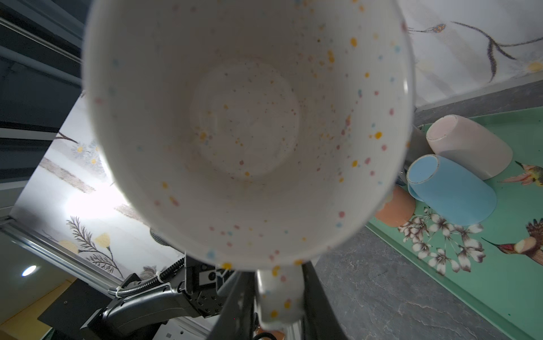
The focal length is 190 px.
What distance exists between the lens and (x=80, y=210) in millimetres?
638

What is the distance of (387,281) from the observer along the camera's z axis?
39.8 cm

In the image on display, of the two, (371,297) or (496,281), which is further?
(371,297)

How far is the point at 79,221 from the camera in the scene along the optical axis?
2.096 feet

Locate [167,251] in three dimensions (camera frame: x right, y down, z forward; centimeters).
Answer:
(-38.1, 28.5, 66.4)

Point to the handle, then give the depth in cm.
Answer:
(278, 291), 7.4 cm

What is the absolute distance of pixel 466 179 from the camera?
29.1 centimetres

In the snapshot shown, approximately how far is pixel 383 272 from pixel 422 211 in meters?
0.149

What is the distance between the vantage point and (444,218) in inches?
14.13

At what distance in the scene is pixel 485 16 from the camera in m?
0.360

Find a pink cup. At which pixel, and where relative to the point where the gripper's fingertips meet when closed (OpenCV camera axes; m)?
(470,147), offset (0.318, -0.074, 0.221)

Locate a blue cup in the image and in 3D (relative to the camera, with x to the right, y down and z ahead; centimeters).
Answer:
(452, 194), at (26.6, 4.5, 29.2)

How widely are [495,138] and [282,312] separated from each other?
442mm

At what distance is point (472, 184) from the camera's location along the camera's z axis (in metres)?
0.290

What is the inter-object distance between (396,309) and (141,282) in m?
0.452

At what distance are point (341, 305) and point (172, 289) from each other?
404 mm

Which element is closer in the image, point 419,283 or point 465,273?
point 465,273

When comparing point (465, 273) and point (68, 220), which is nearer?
point (465, 273)

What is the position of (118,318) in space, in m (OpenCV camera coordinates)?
(-0.230, 0.210, 0.277)

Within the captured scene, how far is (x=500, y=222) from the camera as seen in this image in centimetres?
28.3
